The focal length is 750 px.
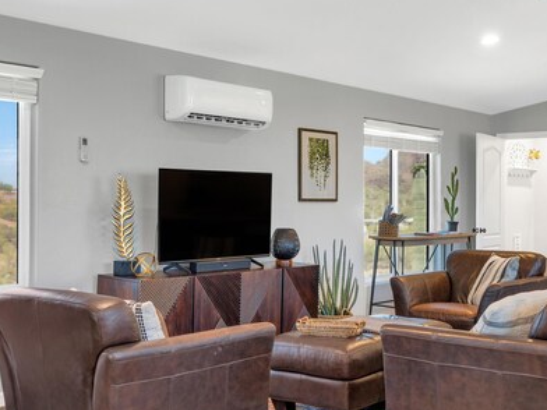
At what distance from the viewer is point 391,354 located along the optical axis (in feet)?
10.7

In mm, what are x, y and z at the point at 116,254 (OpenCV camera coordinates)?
(-1042, 331, 5082)

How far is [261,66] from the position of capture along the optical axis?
6.02 meters

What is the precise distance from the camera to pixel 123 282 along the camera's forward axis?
474 cm

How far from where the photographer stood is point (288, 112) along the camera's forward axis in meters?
6.28

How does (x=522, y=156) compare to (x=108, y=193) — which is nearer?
(x=108, y=193)

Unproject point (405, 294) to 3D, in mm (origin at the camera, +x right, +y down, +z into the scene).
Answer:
(987, 674, 5527)

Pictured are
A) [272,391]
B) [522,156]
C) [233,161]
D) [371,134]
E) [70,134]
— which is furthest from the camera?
[522,156]

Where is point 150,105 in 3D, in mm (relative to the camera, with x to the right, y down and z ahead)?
(-854, -694, 5291)

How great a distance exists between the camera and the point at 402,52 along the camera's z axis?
6.13m

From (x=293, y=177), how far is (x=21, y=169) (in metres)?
2.34

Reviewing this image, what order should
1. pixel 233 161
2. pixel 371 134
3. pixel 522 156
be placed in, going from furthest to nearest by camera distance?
pixel 522 156 → pixel 371 134 → pixel 233 161

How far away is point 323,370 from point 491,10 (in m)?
3.05

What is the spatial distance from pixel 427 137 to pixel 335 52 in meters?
2.21

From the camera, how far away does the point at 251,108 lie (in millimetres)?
5579

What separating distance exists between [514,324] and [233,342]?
1.15 meters

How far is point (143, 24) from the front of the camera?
4.95 meters

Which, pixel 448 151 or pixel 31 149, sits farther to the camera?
pixel 448 151

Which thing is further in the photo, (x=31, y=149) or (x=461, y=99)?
(x=461, y=99)

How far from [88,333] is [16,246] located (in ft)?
7.29

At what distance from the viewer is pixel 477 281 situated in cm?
570

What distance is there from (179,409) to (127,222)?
7.68ft

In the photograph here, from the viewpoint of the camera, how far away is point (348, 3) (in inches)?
196
